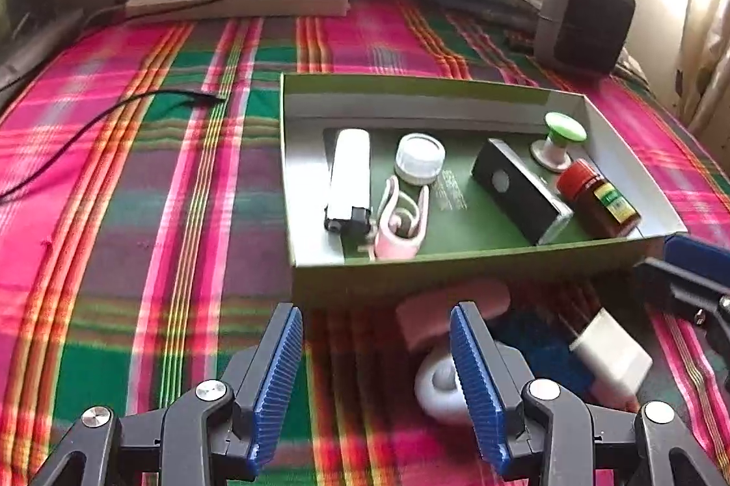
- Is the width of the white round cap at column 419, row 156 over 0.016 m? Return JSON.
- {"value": true}
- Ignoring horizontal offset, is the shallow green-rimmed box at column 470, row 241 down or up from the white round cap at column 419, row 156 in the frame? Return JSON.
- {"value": "down"}
